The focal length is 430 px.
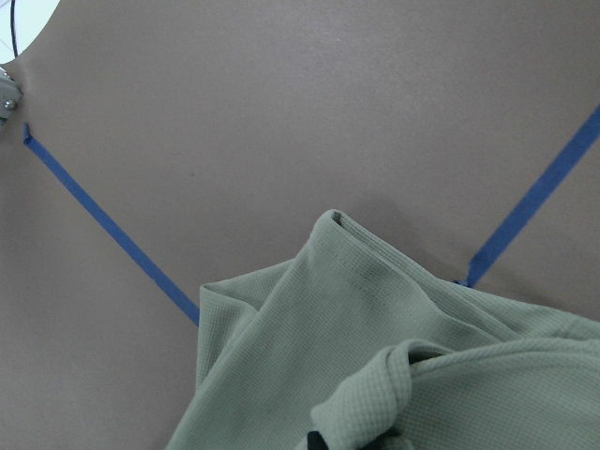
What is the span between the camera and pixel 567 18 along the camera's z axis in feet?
0.775

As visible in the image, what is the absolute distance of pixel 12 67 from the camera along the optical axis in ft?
1.275

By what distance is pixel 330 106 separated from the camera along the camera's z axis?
275 mm

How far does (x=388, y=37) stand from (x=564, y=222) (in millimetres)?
148

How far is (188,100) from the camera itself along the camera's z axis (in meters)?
0.319

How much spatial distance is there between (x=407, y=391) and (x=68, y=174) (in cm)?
31.9

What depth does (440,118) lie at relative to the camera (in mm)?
249

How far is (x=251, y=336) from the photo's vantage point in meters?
0.281

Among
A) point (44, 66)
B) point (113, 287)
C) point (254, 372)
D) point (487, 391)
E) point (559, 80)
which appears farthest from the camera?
point (44, 66)

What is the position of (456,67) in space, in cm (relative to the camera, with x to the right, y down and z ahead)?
(9.0, -9.1, 25.3)

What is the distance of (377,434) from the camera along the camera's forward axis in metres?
0.155

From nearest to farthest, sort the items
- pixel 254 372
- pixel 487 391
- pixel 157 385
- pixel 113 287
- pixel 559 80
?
pixel 487 391, pixel 559 80, pixel 254 372, pixel 157 385, pixel 113 287

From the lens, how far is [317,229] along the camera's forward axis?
27.1cm

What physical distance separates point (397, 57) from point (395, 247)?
0.114 meters

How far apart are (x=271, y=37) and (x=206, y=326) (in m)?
0.203

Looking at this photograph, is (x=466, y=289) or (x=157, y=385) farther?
(x=157, y=385)

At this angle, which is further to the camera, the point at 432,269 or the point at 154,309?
the point at 154,309

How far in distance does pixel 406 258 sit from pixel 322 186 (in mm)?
69

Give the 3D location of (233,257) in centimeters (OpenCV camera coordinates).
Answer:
(-4.5, 2.3, 29.3)

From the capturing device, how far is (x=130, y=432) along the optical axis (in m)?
0.310

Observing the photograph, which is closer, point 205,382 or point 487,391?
point 487,391

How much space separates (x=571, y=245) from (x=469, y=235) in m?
0.049

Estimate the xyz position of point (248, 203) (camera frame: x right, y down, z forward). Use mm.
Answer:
(-35, -13, 293)
